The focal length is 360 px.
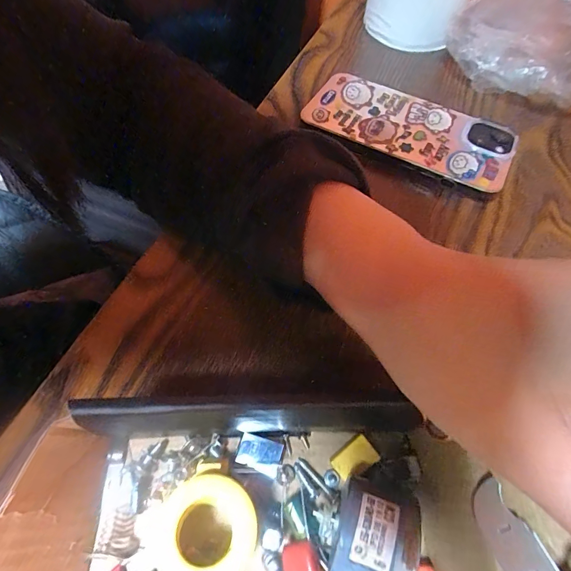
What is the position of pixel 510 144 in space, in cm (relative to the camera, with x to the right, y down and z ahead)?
(14.7, -9.2, 23.3)

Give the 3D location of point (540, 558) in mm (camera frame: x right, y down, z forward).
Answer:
(68, 73, 96)

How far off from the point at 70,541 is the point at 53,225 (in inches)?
18.81

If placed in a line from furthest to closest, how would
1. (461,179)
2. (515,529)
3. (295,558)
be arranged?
(461,179)
(295,558)
(515,529)

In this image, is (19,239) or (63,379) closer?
(63,379)

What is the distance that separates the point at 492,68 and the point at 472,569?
29.2cm

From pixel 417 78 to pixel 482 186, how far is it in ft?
0.564

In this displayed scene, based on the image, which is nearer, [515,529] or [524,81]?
[515,529]

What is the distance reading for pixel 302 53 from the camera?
0.284m

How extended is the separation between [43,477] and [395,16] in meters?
0.429

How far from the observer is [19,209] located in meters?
0.471

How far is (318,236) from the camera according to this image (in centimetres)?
13.1

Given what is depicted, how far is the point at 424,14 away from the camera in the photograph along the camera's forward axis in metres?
0.302

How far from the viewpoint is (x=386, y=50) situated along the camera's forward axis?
32.4cm

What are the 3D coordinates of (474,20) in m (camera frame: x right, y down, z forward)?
(0.132, -0.185, 0.249)

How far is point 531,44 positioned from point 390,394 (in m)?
0.247

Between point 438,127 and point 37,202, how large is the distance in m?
0.498

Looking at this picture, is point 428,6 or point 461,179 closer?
point 461,179

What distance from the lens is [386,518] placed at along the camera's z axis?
0.114m

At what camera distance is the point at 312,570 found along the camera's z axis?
0.123 meters

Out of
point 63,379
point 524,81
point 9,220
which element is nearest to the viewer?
point 63,379

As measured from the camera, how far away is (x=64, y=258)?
0.511 metres

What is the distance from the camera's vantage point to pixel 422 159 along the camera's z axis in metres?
0.231
